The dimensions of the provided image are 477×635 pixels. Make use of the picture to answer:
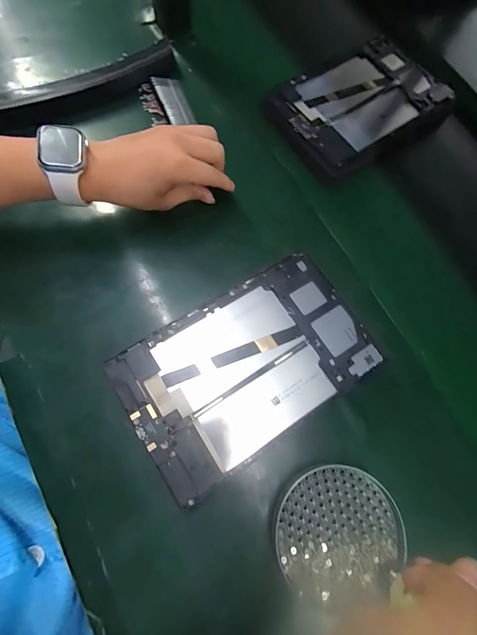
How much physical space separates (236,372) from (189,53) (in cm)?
46.1

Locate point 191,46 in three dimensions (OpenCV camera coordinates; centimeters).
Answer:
(-6.6, -38.3, 46.1)

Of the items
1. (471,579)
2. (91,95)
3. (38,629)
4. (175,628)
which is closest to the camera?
(471,579)

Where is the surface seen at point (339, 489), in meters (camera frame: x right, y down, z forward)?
(0.094, 0.161, 0.294)

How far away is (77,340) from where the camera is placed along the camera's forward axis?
0.329m

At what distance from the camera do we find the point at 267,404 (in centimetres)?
30.2

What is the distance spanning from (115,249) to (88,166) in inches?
3.78

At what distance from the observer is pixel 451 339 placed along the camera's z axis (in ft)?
1.565

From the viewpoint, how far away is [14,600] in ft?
0.944

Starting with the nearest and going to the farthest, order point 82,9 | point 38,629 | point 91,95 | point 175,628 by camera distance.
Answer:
point 175,628
point 38,629
point 91,95
point 82,9

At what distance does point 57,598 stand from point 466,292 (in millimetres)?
629

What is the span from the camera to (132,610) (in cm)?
26.9

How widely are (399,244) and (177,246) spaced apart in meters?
0.324

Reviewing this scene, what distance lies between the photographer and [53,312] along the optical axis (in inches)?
13.33

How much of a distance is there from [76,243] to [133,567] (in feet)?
1.124

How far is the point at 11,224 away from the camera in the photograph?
1.209 ft

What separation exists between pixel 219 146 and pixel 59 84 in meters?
0.242

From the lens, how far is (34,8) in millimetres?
464

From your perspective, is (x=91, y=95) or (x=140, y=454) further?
(x=91, y=95)

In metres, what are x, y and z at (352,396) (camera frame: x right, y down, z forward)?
(0.122, 0.085, 0.339)

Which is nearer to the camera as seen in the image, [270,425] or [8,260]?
[270,425]

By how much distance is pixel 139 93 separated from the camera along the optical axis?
0.433m

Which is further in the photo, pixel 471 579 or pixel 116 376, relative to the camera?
pixel 116 376
